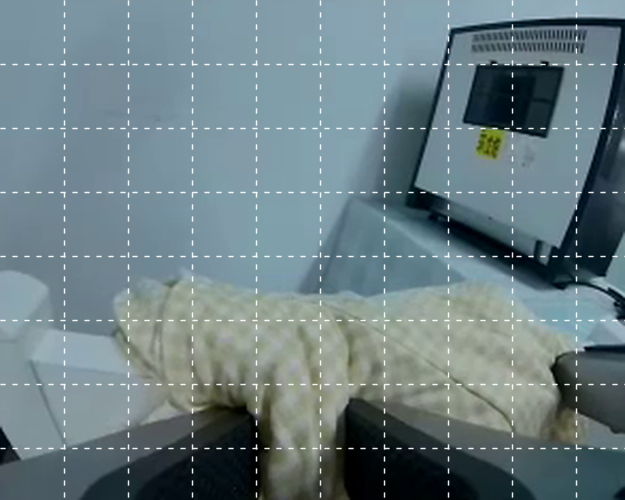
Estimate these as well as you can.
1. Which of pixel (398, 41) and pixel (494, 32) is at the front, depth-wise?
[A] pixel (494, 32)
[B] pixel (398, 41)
A
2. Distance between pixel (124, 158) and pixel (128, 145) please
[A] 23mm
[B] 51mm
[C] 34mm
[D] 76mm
C
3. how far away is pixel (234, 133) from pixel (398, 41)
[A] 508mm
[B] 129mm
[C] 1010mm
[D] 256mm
A
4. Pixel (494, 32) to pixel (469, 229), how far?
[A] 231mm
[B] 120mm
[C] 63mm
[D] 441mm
D
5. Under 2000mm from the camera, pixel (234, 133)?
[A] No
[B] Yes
B
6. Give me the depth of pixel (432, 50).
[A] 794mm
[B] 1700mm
A
